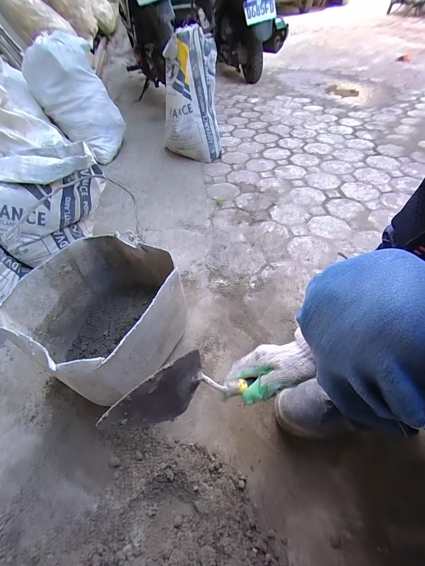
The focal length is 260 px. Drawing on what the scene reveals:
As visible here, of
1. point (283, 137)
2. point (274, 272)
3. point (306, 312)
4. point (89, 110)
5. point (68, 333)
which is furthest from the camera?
point (283, 137)

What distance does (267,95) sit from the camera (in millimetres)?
2123

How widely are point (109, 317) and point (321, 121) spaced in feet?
5.615

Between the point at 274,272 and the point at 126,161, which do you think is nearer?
the point at 274,272

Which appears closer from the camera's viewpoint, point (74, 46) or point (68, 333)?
point (68, 333)

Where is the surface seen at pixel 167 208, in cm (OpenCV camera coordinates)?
(-17.8, -29.3, 102.2)

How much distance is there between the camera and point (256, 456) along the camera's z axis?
1.556ft

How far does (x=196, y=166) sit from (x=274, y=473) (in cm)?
123.1

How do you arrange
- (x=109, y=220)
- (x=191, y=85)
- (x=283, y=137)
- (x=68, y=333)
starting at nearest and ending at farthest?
(x=68, y=333), (x=109, y=220), (x=191, y=85), (x=283, y=137)

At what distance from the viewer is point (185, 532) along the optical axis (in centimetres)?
41.1

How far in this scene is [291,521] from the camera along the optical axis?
0.419 meters

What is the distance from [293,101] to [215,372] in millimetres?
2144

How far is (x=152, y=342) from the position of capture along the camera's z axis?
1.626 ft

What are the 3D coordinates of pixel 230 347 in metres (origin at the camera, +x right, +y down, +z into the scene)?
(0.044, 0.155, 0.626)

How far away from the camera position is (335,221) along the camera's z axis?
0.937m

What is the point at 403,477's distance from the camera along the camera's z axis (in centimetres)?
44.4

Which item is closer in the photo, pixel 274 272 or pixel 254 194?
pixel 274 272

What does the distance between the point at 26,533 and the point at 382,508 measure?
0.581 meters

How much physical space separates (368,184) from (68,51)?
142.6cm

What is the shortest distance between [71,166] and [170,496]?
746 mm

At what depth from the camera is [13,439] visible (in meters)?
0.523

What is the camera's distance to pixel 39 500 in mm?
454

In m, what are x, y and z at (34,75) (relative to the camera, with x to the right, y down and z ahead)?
(-0.780, -0.913, 1.137)
